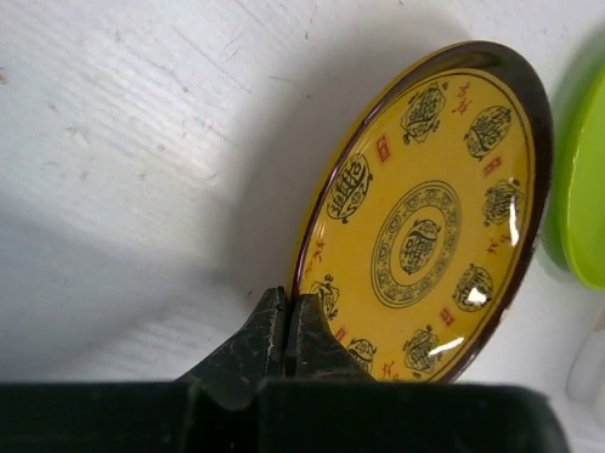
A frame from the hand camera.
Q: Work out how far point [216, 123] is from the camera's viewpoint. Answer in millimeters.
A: Approximately 147 mm.
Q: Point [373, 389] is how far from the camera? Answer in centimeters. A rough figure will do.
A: Roughly 3 cm from the viewpoint.
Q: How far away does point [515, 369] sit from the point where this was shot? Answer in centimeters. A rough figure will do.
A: Its depth is about 28 cm.
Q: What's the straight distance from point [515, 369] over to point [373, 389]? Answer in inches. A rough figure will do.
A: About 11 in, straight-line.
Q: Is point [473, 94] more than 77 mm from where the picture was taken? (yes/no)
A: Yes
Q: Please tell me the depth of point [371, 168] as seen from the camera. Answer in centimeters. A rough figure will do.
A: Close to 16 cm.
